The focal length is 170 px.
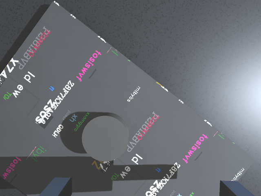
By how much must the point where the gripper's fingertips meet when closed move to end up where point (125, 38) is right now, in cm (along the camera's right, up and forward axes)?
(-1.3, 9.7, 2.6)

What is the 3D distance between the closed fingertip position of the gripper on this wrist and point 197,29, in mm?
114

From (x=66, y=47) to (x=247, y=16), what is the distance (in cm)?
13.3

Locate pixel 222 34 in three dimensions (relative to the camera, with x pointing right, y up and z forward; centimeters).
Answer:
(6.8, 4.7, 12.7)

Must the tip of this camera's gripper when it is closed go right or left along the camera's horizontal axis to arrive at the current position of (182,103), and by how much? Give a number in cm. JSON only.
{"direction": "right", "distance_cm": 2.8}

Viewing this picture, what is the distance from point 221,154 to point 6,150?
156 mm

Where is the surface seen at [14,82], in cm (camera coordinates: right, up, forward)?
(-8.2, 1.0, 12.1)

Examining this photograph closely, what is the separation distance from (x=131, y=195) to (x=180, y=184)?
0.121ft

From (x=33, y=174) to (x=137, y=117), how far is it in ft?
0.285

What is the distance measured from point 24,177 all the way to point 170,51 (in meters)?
0.142

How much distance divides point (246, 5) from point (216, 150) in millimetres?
109

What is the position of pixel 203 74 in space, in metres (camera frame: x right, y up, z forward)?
(0.055, 0.018, 0.129)

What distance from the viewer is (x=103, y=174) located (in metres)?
0.125

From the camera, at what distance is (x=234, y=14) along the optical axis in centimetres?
12.6

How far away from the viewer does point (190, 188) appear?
12.6 cm

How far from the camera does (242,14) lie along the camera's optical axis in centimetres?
12.6

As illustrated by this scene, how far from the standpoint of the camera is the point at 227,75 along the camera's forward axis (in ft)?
0.423

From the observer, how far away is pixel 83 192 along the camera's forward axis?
0.126m

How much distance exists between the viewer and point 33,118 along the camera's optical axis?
0.122 metres

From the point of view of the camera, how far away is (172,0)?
125mm

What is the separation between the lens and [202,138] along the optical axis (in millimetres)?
123
